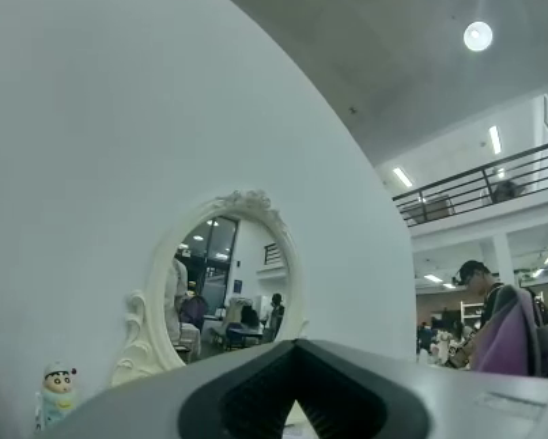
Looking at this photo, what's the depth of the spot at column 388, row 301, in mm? 1222 millimetres
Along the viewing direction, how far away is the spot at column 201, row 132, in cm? 74.3 centimetres
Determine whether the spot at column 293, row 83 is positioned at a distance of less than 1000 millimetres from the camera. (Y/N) N
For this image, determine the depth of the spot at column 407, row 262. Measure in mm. 1643 millimetres
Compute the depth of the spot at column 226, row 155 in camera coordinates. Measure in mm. 778 millimetres
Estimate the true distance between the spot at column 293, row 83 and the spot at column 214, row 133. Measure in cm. 87.4 centimetres
